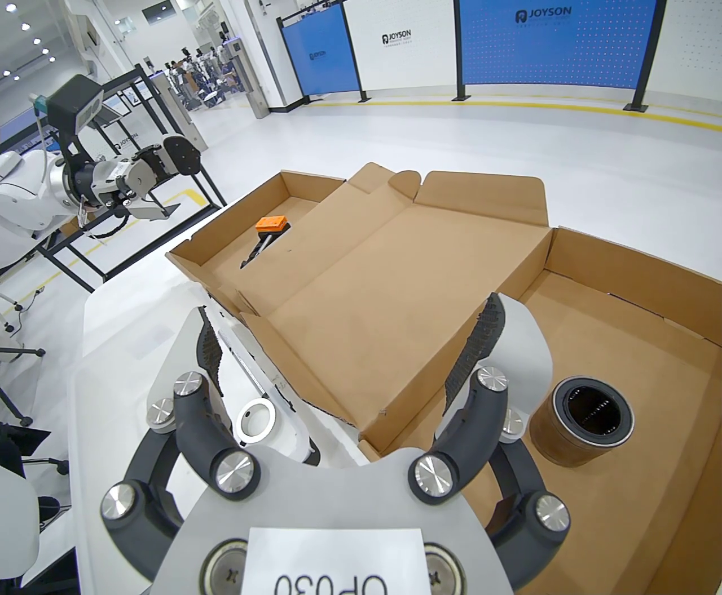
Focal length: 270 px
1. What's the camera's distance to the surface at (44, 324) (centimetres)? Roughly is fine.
231 centimetres
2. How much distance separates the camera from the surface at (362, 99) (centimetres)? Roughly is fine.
333 centimetres
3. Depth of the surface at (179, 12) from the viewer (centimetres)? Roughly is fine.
410 centimetres
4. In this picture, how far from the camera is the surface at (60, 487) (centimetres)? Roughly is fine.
120 centimetres
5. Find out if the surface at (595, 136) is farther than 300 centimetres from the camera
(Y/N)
N
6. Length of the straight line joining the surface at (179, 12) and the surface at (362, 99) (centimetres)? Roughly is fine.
374 centimetres
